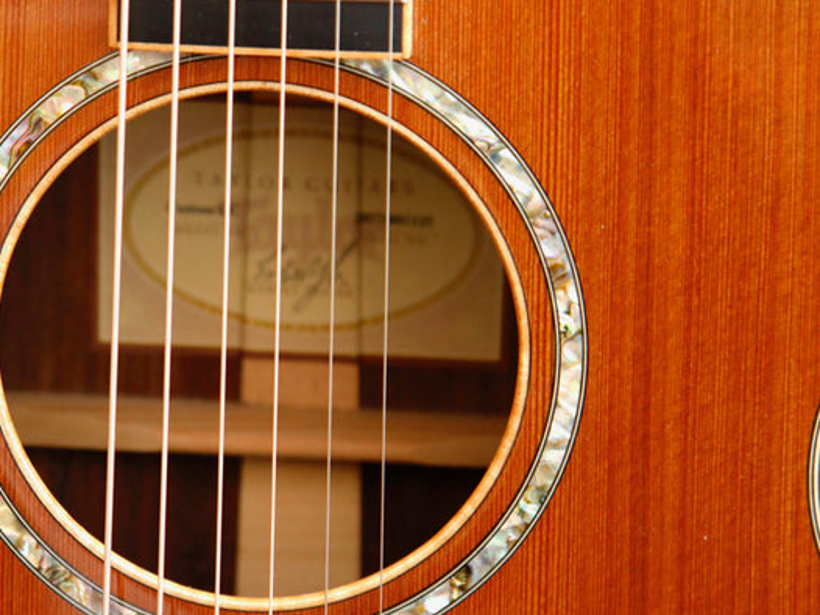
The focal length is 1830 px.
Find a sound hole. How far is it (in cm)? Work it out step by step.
Location: (325, 287)
Endpoints: (3, 287), (510, 408)
Size in pixels = sqrt((510 - 3)^2 + (408 - 287)^2) = 521 px
Real size: about 11.7 cm
Distance = focal length * real size / size in pixels = 1830 * 11.7 / 521 = 41.1 cm
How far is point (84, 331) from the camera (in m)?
0.423
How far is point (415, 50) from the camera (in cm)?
33.2
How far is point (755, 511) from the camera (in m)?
0.333
